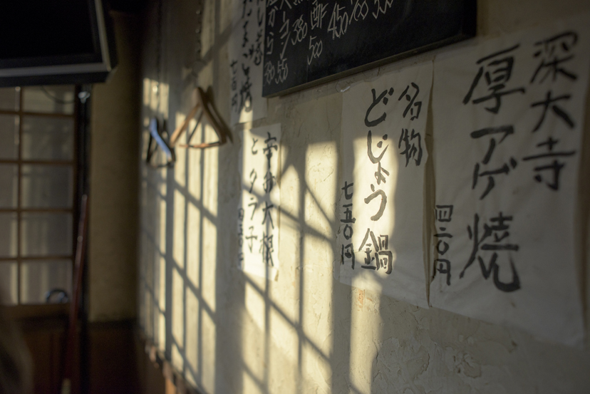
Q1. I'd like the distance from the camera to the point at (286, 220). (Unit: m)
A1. 1.70 m

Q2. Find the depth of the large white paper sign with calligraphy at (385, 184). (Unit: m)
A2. 1.32 m

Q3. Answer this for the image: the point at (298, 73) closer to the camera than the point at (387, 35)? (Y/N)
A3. N

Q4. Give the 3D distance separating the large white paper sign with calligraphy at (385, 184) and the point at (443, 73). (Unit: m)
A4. 0.30 m

